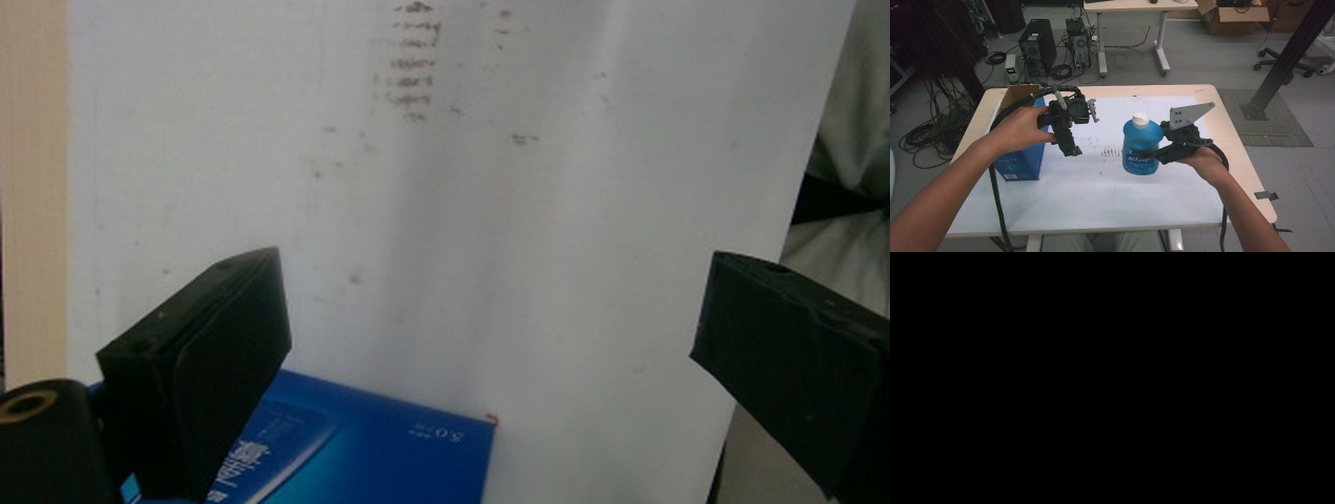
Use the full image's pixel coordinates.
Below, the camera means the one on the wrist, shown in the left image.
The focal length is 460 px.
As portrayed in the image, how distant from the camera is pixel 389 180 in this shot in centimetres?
30.3

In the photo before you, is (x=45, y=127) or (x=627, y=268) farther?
(x=45, y=127)

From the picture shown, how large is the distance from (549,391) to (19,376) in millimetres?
454

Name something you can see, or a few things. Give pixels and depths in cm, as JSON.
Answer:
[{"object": "white sheet", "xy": [589, 211], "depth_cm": 28.1}]

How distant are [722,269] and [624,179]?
201mm

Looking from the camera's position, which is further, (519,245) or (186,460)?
(519,245)

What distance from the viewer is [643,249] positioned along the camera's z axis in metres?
0.278

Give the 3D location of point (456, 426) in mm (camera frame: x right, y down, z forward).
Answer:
(7, 115, 300)

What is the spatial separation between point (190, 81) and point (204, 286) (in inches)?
12.00

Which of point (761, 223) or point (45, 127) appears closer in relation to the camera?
point (761, 223)

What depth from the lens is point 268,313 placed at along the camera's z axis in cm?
8.8

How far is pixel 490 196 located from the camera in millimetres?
291

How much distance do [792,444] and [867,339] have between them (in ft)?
0.073

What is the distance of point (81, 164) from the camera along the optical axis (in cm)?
34.8

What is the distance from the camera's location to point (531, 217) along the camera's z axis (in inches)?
11.35

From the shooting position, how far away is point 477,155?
28.9 centimetres

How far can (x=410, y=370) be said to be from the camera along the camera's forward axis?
1.049 feet

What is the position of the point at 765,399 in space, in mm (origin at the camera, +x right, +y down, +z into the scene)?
(55, 25, 78)
